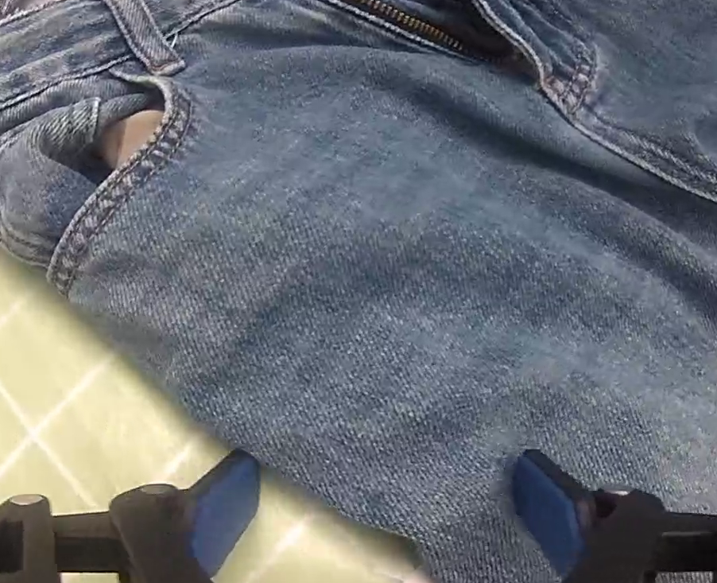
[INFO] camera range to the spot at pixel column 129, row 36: 18.9 centimetres
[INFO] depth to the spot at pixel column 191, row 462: 16.1 centimetres
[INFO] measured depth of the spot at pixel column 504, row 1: 18.9 centimetres
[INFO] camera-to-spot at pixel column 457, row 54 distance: 19.5 centimetres
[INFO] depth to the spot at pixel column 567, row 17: 19.2 centimetres
